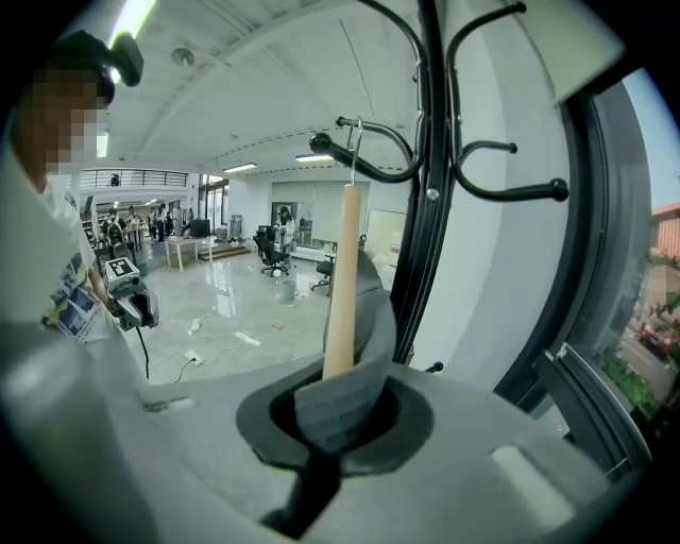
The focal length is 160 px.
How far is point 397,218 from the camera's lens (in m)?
3.543

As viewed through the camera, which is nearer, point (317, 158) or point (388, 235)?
point (317, 158)

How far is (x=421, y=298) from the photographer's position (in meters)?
0.182

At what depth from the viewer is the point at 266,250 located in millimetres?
3246

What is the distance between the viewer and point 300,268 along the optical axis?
166.21 inches

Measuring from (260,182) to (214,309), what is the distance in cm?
430.9

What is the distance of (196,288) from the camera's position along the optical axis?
2338 millimetres

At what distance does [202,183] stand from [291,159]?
12.389ft

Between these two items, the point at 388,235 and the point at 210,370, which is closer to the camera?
the point at 210,370

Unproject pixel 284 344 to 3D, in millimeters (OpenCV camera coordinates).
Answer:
(-633, 803, 1632)

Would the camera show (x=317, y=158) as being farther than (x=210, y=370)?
Yes

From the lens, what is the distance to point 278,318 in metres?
2.077

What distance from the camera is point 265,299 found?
2.494 metres

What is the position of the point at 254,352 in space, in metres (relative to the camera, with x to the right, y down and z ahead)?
(-0.901, 0.829, 1.444)

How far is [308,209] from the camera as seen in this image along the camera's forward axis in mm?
4434

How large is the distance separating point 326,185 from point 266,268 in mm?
2753

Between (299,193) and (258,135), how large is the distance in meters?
2.135

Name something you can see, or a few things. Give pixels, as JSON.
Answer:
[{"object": "hook", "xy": [356, 143]}]
